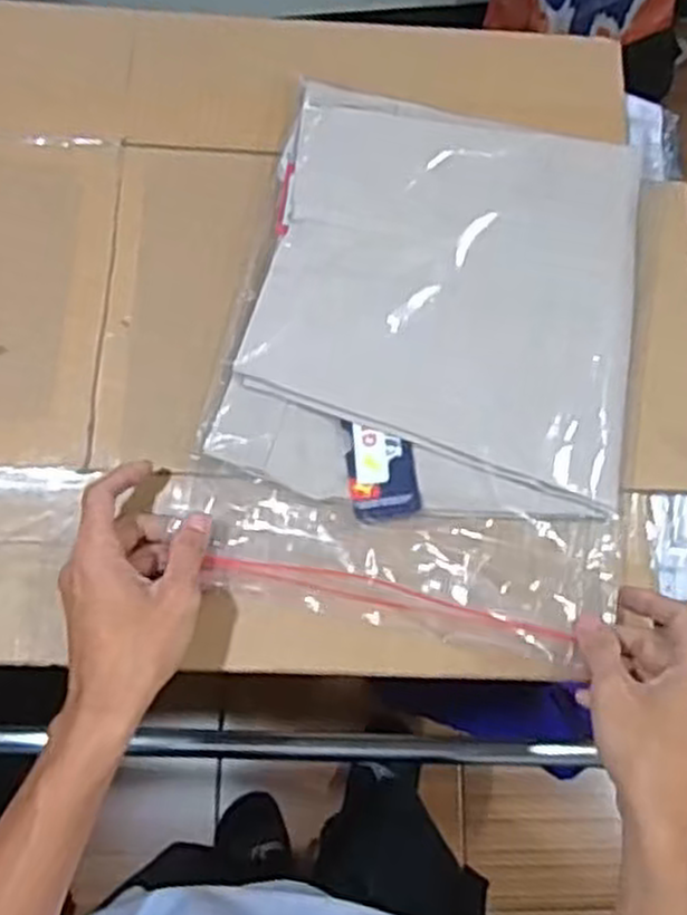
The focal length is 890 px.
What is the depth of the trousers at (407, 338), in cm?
62.4
